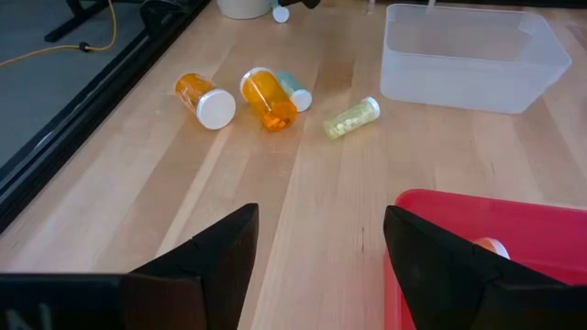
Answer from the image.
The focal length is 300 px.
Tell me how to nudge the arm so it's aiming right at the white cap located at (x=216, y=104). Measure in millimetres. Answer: 98 mm to the left, then 10 mm up
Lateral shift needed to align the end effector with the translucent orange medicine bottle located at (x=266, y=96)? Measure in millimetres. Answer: 44 mm to the left
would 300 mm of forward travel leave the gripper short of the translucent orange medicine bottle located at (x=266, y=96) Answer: no
